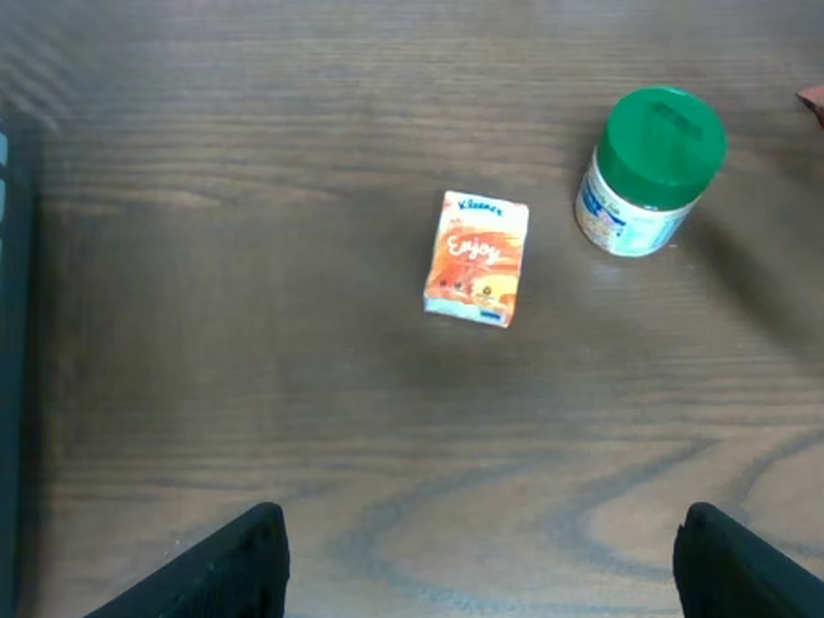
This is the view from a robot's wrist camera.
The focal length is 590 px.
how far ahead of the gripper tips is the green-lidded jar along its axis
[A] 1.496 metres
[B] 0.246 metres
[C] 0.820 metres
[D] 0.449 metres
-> [B] 0.246 metres
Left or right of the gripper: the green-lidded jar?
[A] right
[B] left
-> [A] right
